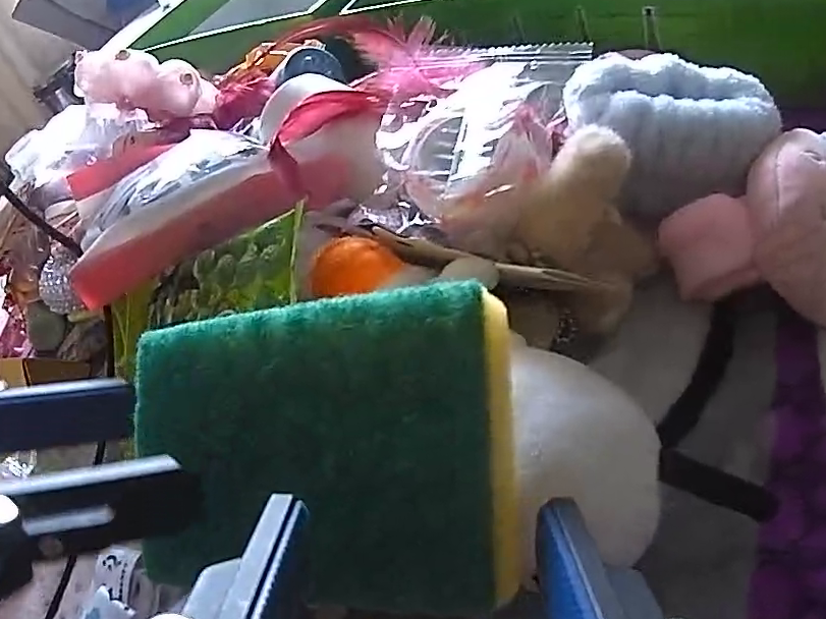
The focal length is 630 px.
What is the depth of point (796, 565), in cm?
15.2
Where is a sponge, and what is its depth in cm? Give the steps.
Location: (319, 446)
Opposite edges: (317, 301), (331, 603)
Apparent span = √((331 − 317)² + (603 − 301)²) = 302 px
Real span ≈ 6.4 cm
Depth = focal length × real span ÷ apparent span = 630 × 6.4 ÷ 302 = 13.4 cm
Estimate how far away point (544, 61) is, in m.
0.199
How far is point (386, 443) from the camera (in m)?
0.121
